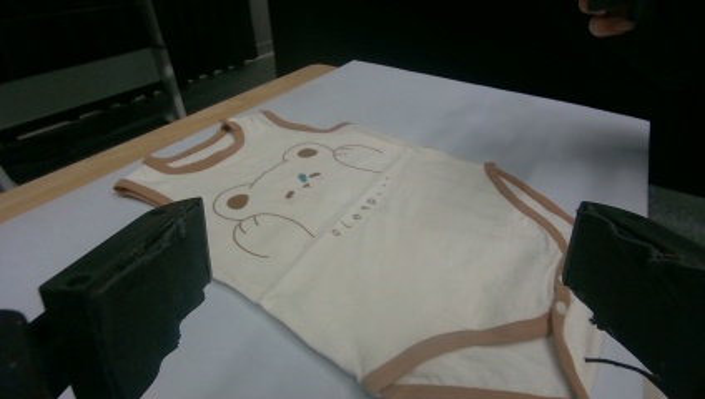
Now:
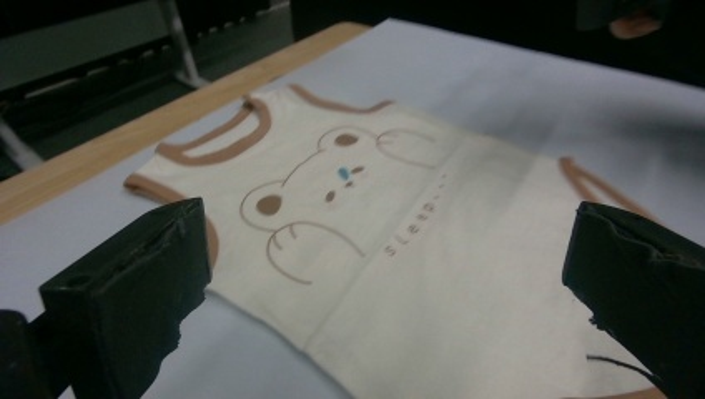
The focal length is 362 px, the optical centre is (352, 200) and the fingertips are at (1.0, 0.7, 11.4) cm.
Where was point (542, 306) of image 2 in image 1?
[456, 269]
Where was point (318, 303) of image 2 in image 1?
[272, 270]
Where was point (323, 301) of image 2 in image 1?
[276, 269]
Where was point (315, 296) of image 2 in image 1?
[270, 266]
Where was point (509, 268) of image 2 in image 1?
[433, 243]
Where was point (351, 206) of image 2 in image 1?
[307, 201]
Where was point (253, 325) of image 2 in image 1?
[217, 286]
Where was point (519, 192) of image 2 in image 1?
[448, 188]
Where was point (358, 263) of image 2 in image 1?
[308, 242]
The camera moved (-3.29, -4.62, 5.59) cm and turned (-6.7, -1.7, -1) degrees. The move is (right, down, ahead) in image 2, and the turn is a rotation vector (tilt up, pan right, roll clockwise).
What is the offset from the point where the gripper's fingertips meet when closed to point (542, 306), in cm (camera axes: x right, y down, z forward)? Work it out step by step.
Match in image 1: (456, 269)
Lens distortion: small
Without the rotation = (456, 269) rotated by (6.7, 1.7, 1) degrees = (465, 228)
Shift in y = 228 - 306 = -78 px
Pixels from centre = 228 - 200 = 28 px
Depth = (focal length * move down - pixels from centre * move ahead) / shift = (362 * (-4.62) - 28 * 5.59) / (-78) = (-1672.44 - 156.52) / (-78) = -1828.96 / (-78) = 23.4 cm
Right of the camera ≈ 12.4 cm
Down from the camera ≈ 7.0 cm
Offset = (right, down, depth) - fingertips = (12.4, 7.0, 23.4) - (1.0, 0.7, 11.4) = (11.4, 6.3, 12.0) cm
If I closed now, would that point be between the fingertips? no
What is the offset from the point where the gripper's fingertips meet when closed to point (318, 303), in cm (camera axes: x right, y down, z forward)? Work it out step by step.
Match in image 1: (272, 270)
Lens distortion: small
Without the rotation = (272, 270) rotated by (6.7, 1.7, 1) degrees = (284, 225)
Shift in y = 225 - 303 = -78 px
Pixels from centre = 225 - 200 = 25 px
Depth = (focal length * move down - pixels from centre * move ahead) / shift = (362 * (-4.62) - 25 * 5.59) / (-78) = (-1672.44 - 139.75) / (-78) = -1812.19 / (-78) = 23.2 cm
Right of the camera = (x - centre x) * depth / focal length = (318 - 352) * 23.2 / 362 = -2.2 cm
Down from the camera = (y - centre y) * depth / focal length = (303 - 200) * 23.2 / 362 = 6.6 cm
Offset = (right, down, depth) - fingertips = (-2.2, 6.6, 23.2) - (1.0, 0.7, 11.4) = (-3.2, 5.9, 11.8) cm
If I closed now, would that point be between the fingertips? no
